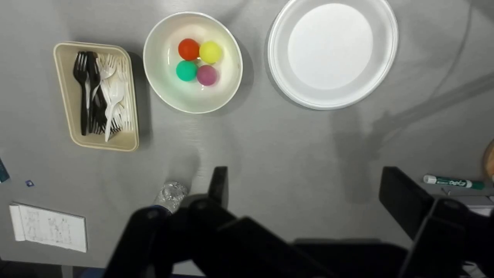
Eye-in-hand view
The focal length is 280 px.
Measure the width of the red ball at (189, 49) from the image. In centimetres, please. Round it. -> 4 centimetres
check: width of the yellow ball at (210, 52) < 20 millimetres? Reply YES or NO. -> NO
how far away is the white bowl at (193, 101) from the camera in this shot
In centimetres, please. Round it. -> 55 centimetres
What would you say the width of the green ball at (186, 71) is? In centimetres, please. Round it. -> 4 centimetres
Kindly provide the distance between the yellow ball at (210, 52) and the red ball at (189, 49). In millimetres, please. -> 39 millimetres
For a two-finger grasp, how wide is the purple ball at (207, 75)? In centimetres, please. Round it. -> 4 centimetres
